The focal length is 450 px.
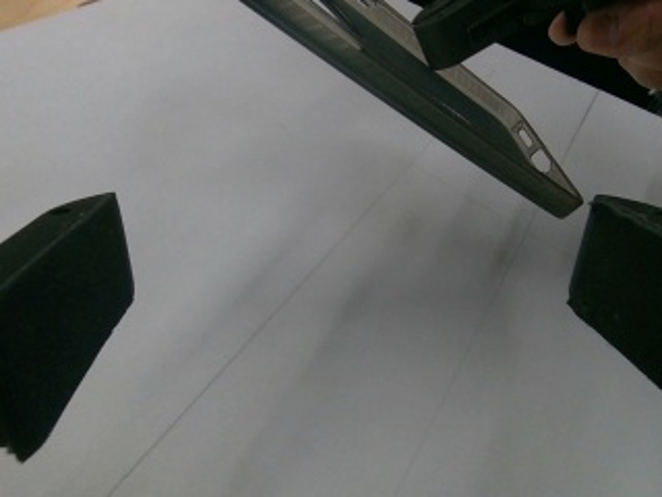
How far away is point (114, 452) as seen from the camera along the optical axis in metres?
0.18

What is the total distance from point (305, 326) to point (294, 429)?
0.168 feet

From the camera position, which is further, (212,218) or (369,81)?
(212,218)

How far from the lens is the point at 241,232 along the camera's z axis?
256 millimetres

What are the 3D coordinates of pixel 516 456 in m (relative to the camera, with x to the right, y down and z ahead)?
(0.086, 0.097, 0.209)

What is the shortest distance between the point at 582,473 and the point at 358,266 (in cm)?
14.8

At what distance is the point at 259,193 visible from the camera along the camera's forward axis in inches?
10.93

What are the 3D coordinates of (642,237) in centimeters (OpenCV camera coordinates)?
(5.2, -0.2, 7.6)

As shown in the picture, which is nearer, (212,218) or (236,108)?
(212,218)

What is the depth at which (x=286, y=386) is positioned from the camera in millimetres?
207

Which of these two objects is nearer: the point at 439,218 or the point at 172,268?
the point at 172,268

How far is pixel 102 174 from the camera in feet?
0.86

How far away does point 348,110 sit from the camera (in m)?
0.35

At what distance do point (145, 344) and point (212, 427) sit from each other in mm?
50

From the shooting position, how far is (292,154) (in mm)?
305

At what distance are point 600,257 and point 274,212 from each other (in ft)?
0.68

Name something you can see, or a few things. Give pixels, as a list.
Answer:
- phone case (464,114)

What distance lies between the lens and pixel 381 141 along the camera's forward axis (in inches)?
13.12
